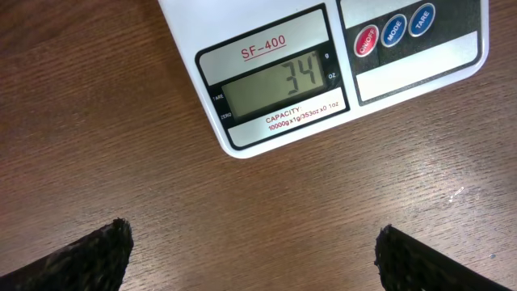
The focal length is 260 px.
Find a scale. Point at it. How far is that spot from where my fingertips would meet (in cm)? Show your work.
Where the fingertips would meet: pixel (256, 239), depth: about 9.5 cm
Scale: pixel (300, 65), depth: about 13.6 cm
Ahead = object depth - fingertip depth = 13.6 - 9.5 = 4.1 cm
Right of the fingertips: about 2.3 cm
Down from the fingertips: about -7.6 cm
Straight-line distance = sqrt(ahead^2 + right^2 + down^2) = sqrt(4.1^2 + 2.3^2 + (-7.6)^2) = 8.9 cm
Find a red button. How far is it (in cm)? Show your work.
Position in the image: (367, 39)
Opposite edges: (357, 36), (375, 45)
Size in the image = sqrt((375 - 357)^2 + (45 - 36)^2) = 20 px
True size: about 1.1 cm
Distance from the camera = focal length * true size / size in the image = 260 * 1.1 / 20 = 14.3 cm
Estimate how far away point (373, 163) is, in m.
0.169
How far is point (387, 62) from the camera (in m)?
0.138
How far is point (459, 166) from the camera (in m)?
0.171
